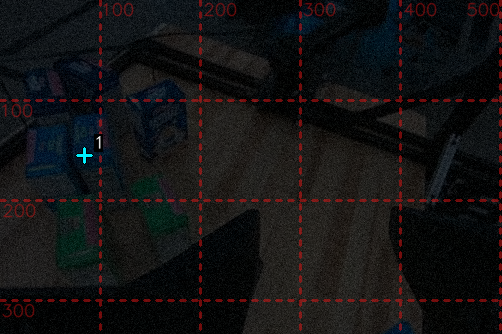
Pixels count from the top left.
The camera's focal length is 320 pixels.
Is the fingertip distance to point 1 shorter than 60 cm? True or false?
true
